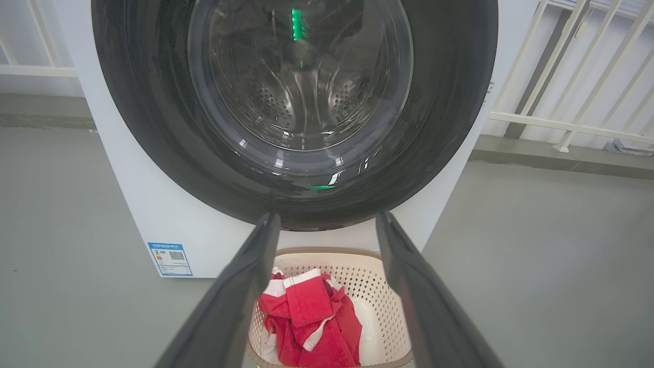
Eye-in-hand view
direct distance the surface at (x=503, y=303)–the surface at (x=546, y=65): 49 in
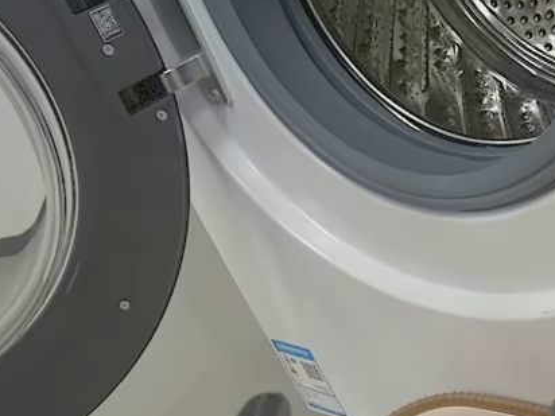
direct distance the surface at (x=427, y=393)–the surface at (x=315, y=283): 6 in
